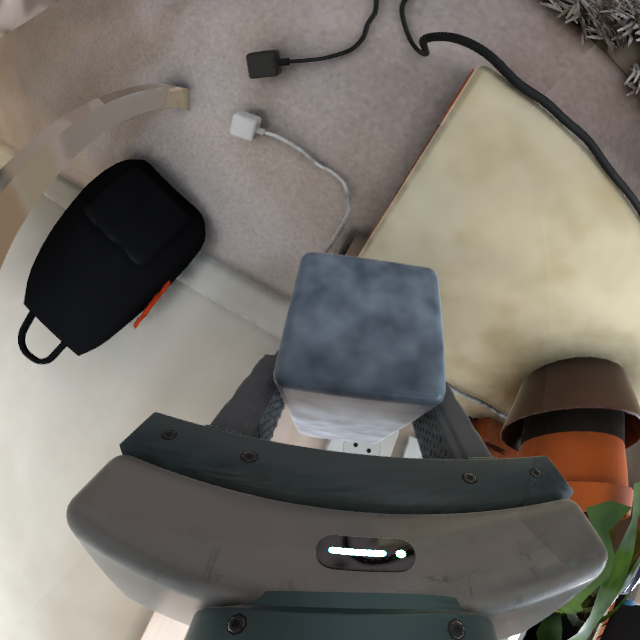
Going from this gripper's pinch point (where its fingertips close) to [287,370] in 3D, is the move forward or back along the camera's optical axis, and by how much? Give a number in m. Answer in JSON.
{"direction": "back", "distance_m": 0.097}

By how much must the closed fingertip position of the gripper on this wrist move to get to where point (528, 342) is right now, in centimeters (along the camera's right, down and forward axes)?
(17.2, -0.5, 1.9)

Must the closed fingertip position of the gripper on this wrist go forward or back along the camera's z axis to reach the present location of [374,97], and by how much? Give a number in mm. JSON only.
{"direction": "forward", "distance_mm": 88}

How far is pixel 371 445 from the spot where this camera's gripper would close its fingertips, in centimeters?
18.6

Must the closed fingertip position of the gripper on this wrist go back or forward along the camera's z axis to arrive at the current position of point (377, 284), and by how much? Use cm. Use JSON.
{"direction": "back", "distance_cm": 7.7}

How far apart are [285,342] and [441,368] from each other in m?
0.064

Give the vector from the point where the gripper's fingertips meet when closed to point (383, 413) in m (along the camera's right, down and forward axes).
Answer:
(0.006, 0.016, -0.081)

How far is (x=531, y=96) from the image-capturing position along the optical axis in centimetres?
8.5

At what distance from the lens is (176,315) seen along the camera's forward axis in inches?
27.32

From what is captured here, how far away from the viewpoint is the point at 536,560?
0.110 ft

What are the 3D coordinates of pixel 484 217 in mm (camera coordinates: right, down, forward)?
(106, -66, 160)

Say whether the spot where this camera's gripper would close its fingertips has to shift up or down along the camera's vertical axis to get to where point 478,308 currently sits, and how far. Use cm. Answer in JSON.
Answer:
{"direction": "up", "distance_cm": 3.6}

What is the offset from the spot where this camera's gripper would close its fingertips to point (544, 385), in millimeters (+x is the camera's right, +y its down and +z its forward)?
(190, 36, 9)

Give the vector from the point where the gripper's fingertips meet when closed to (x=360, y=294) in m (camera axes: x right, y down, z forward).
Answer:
(-0.005, -0.038, -0.080)

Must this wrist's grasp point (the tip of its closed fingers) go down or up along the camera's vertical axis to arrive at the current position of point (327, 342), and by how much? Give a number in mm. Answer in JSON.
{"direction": "up", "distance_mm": 18}

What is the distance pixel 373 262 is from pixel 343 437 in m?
0.138

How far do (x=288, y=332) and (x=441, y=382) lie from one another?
6.4 centimetres

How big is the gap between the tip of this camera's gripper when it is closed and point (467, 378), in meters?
0.195

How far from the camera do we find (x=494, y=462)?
68 millimetres

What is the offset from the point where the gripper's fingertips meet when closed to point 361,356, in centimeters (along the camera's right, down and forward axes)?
(-0.7, -1.2, -9.4)
